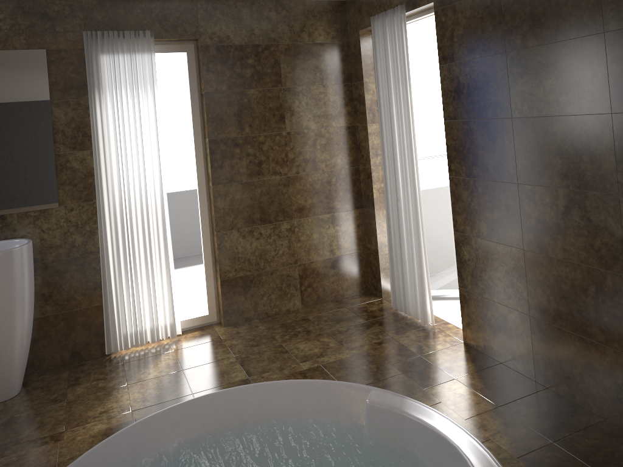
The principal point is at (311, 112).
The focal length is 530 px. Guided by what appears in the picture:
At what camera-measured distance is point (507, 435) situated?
2.40 meters

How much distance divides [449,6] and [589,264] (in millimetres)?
1641

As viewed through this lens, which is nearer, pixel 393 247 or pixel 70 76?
pixel 70 76

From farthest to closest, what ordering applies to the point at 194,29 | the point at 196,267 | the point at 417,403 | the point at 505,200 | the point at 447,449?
the point at 196,267
the point at 194,29
the point at 505,200
the point at 417,403
the point at 447,449

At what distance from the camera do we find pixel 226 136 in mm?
4042

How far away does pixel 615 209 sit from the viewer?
7.63 feet

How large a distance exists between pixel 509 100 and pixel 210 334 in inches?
106

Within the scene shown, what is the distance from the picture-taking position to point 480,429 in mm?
2458

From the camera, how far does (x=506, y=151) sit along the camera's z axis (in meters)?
2.90

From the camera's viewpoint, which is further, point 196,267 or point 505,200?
point 196,267

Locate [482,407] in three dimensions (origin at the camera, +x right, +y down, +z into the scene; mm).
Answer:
(860, 1479, 2639)

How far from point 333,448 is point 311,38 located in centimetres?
294

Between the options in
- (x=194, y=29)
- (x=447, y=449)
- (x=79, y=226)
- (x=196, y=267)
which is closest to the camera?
(x=447, y=449)

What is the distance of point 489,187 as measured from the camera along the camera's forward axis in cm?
305

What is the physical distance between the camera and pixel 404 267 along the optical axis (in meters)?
3.85

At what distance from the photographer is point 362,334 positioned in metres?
3.64

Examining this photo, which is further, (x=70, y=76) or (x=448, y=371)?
(x=70, y=76)

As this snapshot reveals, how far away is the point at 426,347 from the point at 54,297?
248cm

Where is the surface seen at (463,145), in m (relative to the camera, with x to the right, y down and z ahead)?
(0.93, 0.20, 3.23)

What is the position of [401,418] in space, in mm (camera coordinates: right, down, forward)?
(392, 1335, 2297)

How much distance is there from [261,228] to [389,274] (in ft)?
3.70

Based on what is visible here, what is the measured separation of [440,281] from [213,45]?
2.62 m

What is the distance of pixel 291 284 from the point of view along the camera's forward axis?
4.20 m
